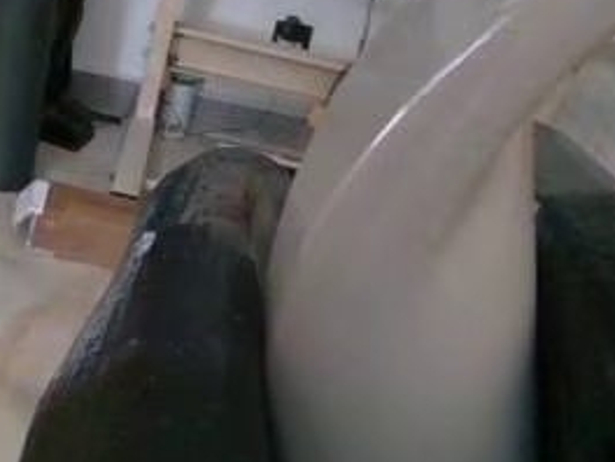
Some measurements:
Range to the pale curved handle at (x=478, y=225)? 0.061 meters
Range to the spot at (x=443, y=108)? 0.059 meters
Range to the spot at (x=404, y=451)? 0.066 meters
